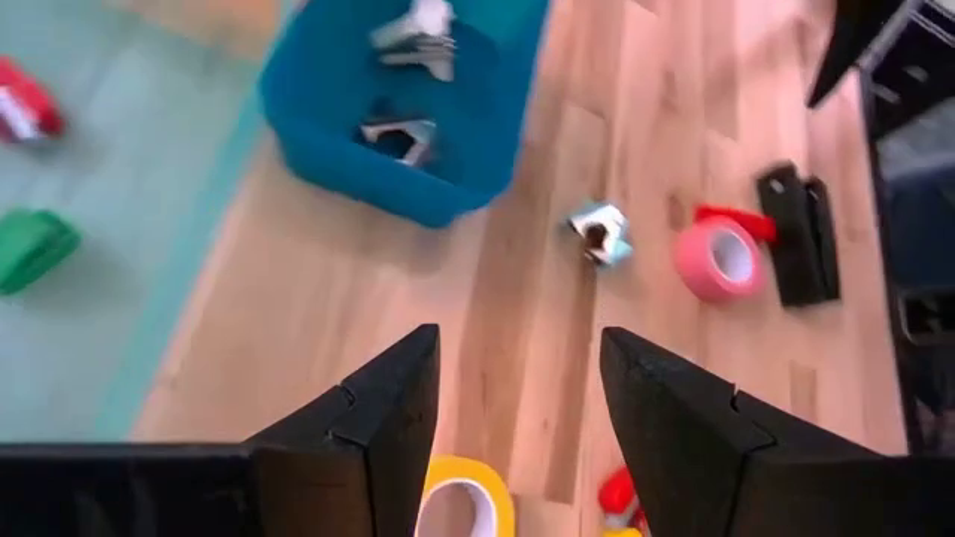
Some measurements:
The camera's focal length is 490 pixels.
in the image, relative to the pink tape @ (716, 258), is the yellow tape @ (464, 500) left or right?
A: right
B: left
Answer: B
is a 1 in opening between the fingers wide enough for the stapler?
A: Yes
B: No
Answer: B
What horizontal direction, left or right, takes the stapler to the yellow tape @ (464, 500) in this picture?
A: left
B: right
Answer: A
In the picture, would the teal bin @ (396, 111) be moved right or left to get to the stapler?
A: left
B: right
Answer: B
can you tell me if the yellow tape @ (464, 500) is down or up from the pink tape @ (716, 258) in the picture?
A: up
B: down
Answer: B
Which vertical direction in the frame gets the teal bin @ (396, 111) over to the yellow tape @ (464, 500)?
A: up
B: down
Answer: B
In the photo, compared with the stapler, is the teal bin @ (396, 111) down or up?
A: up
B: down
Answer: A
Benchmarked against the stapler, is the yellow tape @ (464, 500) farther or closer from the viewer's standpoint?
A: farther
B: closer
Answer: B
